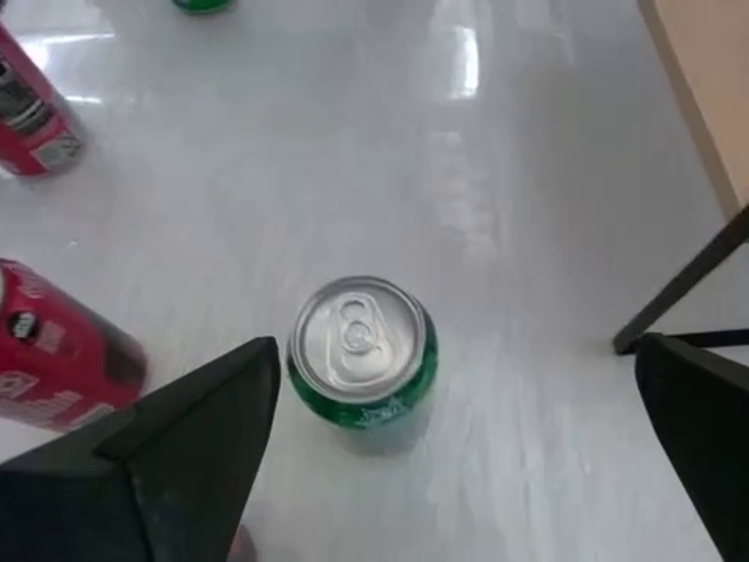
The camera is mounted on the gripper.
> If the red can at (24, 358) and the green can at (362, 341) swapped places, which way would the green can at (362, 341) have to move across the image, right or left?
left
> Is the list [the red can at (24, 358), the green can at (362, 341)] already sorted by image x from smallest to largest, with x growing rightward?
yes
